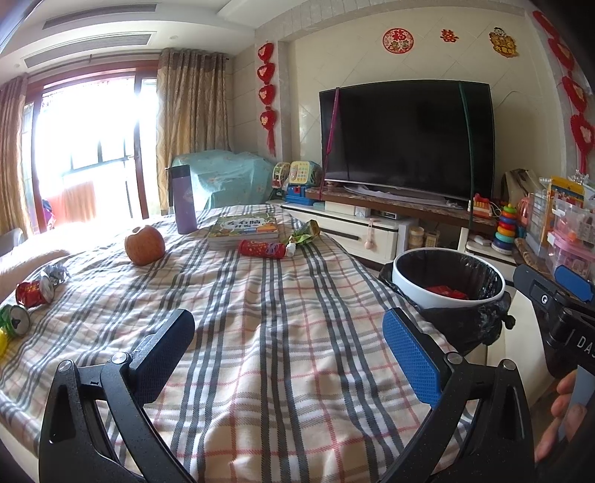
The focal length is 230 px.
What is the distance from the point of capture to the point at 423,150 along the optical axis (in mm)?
1092

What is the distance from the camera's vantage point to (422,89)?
3.077 feet

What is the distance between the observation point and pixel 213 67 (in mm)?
2128

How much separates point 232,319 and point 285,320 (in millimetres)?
65

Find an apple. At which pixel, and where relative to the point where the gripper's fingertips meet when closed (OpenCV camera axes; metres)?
[145, 245], offset (-0.294, -0.032, 0.285)

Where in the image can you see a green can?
(15, 320)

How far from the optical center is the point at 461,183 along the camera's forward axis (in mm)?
968

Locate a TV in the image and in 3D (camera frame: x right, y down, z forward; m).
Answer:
[407,139], at (0.734, -0.632, 1.146)

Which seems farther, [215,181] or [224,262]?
[215,181]

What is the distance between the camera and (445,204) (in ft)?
3.559

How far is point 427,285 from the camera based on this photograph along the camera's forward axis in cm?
39.6

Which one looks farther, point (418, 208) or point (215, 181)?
point (215, 181)

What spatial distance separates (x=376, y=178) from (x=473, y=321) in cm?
137.9

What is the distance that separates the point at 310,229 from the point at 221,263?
21.7 cm

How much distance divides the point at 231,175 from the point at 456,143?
5.735 feet

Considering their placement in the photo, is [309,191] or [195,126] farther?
[195,126]

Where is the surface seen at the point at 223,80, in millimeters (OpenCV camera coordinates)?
(-799, -2097, 2304)

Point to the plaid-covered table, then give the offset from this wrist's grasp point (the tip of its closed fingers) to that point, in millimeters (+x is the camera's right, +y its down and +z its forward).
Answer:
[260, 315], offset (-32, 56, 151)

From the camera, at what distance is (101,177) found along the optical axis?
2.719 metres

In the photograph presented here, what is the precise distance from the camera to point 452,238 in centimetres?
118.4

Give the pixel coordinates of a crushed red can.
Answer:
(34, 292)

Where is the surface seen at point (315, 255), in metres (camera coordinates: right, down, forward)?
(0.056, 0.022, 0.436)

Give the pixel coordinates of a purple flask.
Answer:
[185,201]
